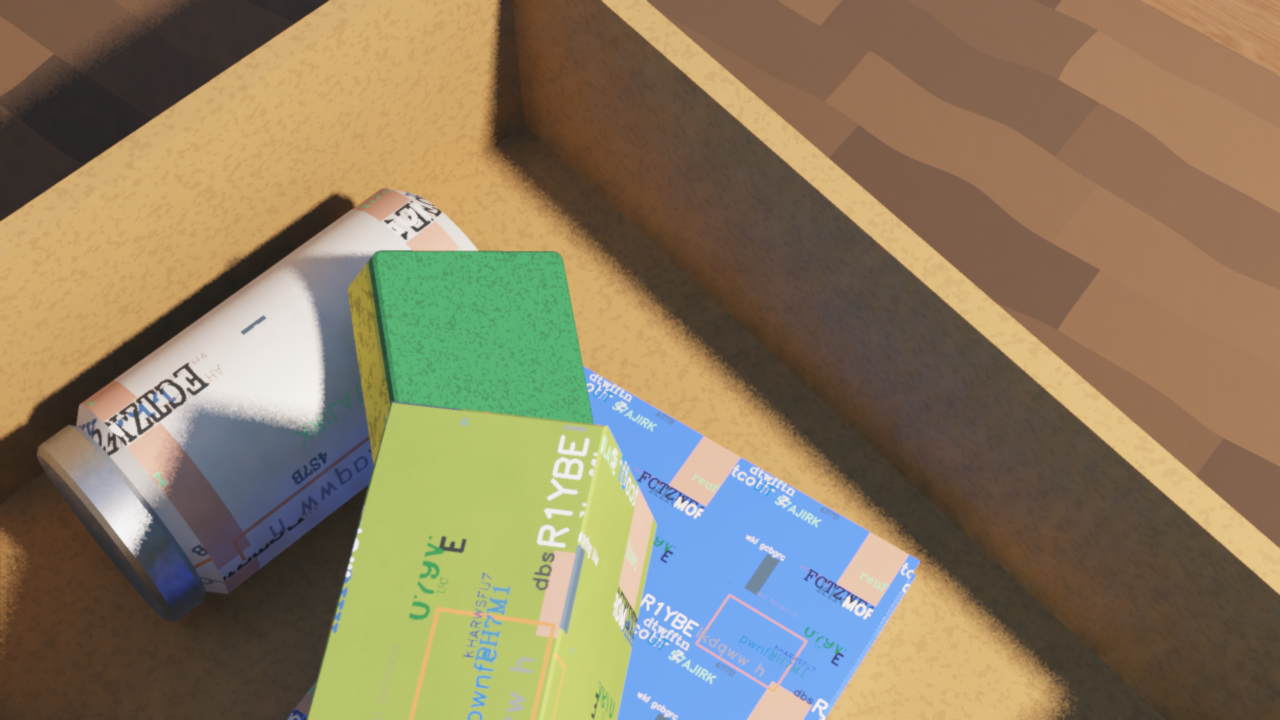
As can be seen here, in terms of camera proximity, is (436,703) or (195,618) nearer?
(436,703)

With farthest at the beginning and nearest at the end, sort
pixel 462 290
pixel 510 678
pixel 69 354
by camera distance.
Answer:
pixel 69 354 > pixel 462 290 > pixel 510 678

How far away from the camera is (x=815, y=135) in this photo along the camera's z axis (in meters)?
0.763

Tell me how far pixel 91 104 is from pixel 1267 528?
0.461 metres

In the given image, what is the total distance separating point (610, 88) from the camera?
26.79 inches

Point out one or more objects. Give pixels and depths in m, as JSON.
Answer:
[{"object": "jar", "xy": [238, 419], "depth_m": 0.620}]

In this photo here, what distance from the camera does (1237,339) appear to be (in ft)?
2.358

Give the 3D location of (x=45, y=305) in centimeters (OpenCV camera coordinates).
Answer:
(-18.6, -1.7, 63.0)

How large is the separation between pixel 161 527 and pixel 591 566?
0.170 metres

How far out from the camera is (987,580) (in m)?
0.671

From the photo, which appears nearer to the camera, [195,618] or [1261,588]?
[1261,588]

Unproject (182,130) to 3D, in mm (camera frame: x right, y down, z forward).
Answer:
(-141, -71, 620)

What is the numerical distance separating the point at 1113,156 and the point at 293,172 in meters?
0.307

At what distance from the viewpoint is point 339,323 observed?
63.4 cm

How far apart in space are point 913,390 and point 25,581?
0.302m

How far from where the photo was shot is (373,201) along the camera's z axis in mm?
666

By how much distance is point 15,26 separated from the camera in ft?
2.597

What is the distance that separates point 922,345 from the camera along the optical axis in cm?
61.7
